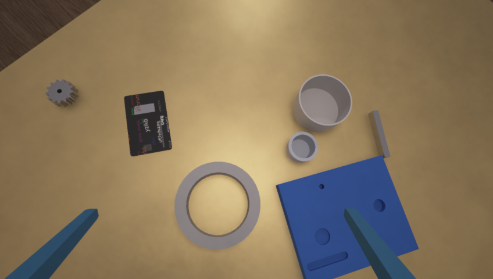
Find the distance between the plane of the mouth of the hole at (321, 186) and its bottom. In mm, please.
8
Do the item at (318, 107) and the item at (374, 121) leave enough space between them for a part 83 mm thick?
No.
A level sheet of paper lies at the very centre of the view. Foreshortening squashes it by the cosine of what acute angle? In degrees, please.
15
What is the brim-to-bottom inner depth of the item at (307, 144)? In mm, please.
19
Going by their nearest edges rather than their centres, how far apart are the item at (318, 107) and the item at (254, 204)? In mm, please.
104
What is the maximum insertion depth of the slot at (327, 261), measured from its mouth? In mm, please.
5
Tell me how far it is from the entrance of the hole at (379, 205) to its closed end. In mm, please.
8
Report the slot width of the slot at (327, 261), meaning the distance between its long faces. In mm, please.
9
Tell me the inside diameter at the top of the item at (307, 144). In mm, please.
32
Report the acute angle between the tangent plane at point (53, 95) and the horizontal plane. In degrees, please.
1
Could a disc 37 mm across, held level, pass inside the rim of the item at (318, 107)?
Yes.
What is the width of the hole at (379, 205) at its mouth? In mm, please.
16
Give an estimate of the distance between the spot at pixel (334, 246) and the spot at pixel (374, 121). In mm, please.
181
